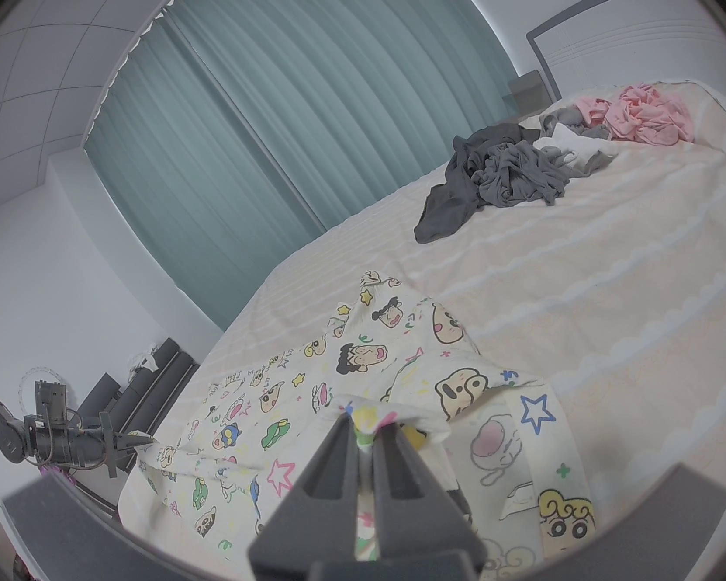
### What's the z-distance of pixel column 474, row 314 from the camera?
roughly 223 mm

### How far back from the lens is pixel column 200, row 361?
roughly 1832 mm

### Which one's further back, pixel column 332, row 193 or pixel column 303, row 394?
pixel column 332, row 193

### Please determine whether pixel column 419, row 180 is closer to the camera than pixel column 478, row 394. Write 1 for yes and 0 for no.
0

